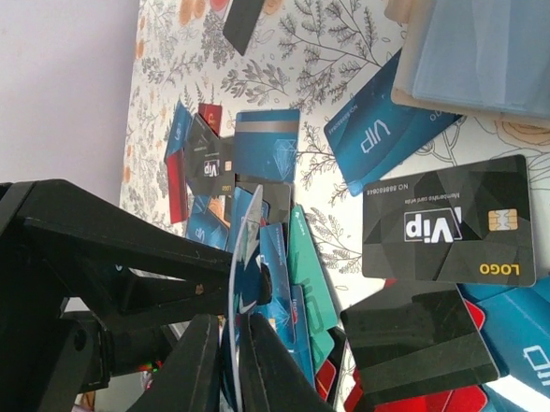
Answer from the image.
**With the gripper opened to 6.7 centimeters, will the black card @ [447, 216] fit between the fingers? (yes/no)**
yes

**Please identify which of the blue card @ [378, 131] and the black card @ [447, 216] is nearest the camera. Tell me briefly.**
The closer one is the black card.

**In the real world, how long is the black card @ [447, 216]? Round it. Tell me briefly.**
Somewhere around 8 centimeters.

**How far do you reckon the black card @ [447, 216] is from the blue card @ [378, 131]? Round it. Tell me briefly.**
Straight line: 6 centimeters.

